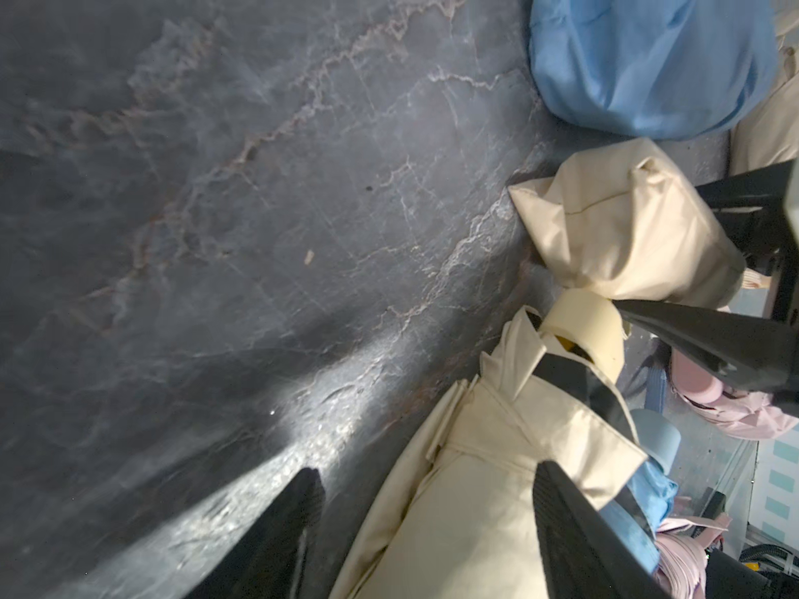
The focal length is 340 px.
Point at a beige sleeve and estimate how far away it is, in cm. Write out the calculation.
Location: (619, 227)
Opposite edges: (586, 150), (664, 300)
Apparent size = √((664 − 586)² + (300 − 150)²) = 169 px
True size ≈ 7.4 cm
Depth = focal length × true size / apparent size = 340 × 7.4 / 169 = 14.9 cm
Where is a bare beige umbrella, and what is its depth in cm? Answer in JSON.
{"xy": [486, 502], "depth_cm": 11.3}
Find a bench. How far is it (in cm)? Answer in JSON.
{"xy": [196, 263], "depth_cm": 8.4}
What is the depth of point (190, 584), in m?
0.093
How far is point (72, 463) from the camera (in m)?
0.076
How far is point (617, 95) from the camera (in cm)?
12.6
